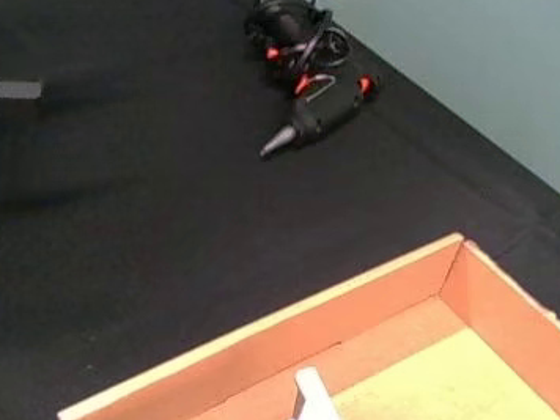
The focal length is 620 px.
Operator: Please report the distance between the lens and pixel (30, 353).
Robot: 267 millimetres
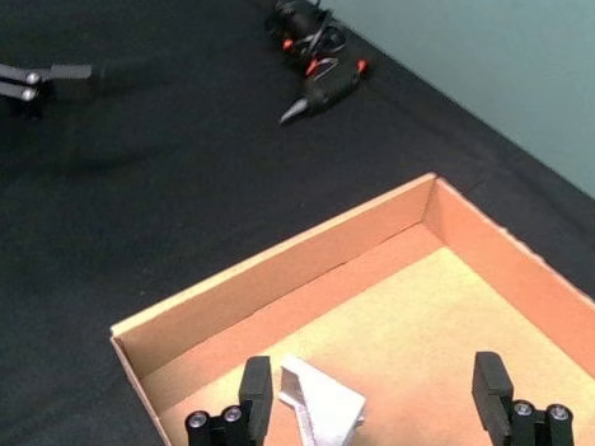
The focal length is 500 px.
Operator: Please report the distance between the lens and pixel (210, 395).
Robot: 244 millimetres
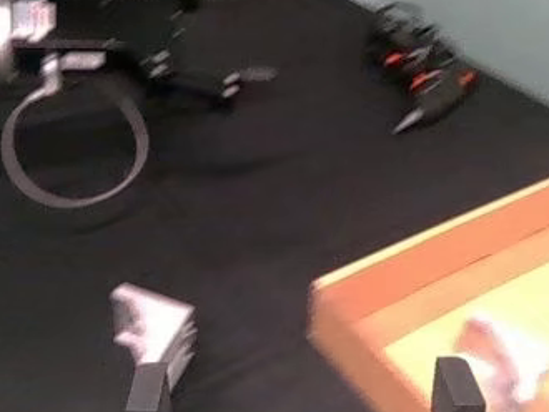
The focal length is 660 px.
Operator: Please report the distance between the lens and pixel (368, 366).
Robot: 312 millimetres
